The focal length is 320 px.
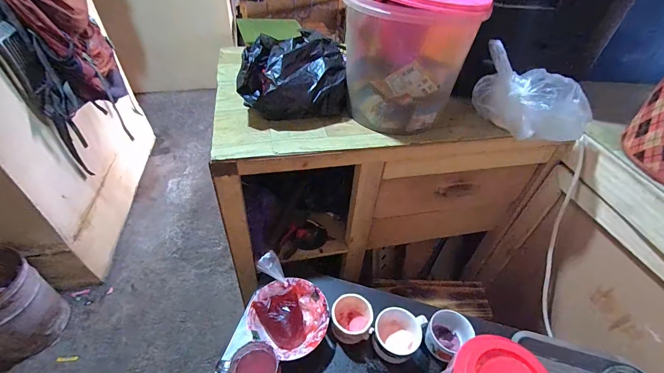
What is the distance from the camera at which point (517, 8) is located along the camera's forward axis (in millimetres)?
653

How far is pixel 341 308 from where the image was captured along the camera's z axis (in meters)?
0.677

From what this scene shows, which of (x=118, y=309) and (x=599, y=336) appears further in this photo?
(x=118, y=309)

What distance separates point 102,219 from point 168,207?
1.110ft

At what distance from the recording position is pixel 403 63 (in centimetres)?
56.4

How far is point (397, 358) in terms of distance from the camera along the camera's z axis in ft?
1.982

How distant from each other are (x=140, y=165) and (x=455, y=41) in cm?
207.9

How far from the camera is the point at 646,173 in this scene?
2.011ft

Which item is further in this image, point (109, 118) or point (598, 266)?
point (109, 118)

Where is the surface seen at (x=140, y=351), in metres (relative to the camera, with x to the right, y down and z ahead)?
(-0.796, 0.685, 1.339)

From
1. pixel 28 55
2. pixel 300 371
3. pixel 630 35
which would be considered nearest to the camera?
pixel 300 371

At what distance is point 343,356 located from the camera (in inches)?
24.51

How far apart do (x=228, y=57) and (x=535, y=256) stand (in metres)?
1.032

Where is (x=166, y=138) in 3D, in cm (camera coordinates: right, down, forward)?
(-129.9, -37.4, 252.5)

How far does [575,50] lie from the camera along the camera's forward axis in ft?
2.321

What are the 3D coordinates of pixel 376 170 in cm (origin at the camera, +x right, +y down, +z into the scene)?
(9.3, -3.4, 67.5)

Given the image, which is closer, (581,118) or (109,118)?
(581,118)

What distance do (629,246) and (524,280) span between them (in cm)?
30.9

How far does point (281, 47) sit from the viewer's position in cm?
65.5

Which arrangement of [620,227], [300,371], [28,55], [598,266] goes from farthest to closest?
[28,55] → [598,266] → [620,227] → [300,371]

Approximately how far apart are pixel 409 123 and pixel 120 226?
1760mm

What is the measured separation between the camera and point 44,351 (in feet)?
4.402

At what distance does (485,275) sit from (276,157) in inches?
32.37
